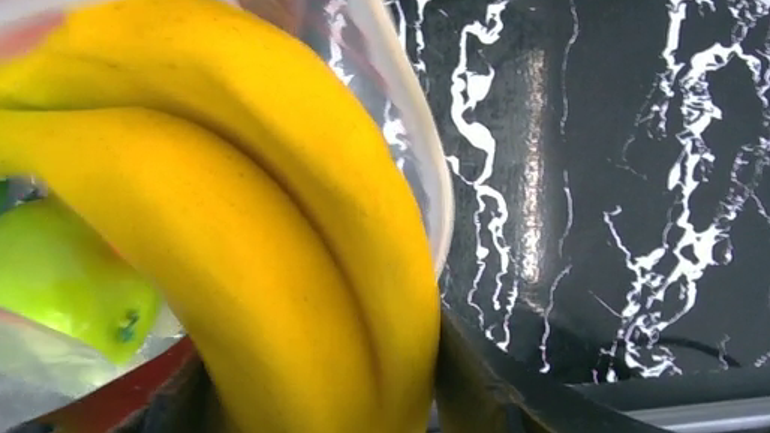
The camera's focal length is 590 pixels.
Which direction, right or left as seen in the image, should the green fruit at (59,277) be nudged to get it closer to the zipper strip at (414,129)? right
Is it false that the green fruit at (59,277) sits right of the photo's centre? yes
